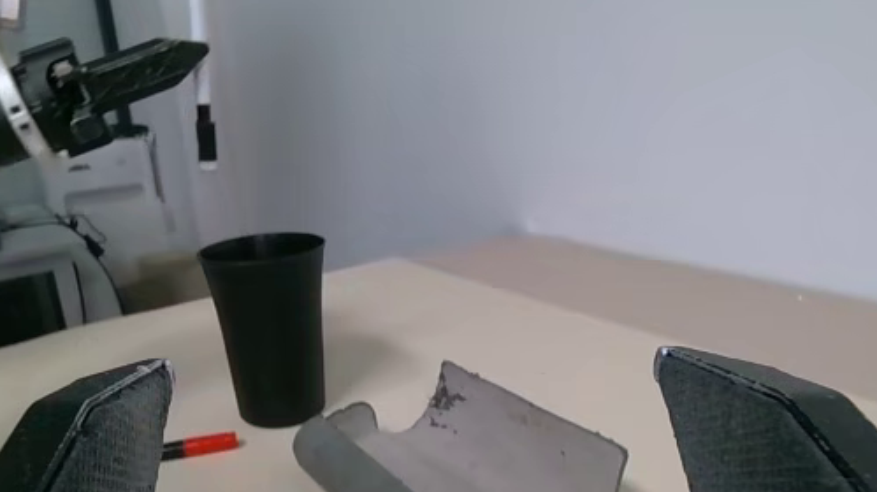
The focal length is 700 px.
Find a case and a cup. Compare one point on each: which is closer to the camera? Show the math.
Case: pixel (464, 477), depth: about 37.8 cm
Cup: pixel (266, 325), depth: about 42.2 cm
Comparison: 37.8 < 42.2
Closer to the camera: case
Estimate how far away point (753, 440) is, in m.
0.078
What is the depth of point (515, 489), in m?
0.361
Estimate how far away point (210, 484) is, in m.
0.404
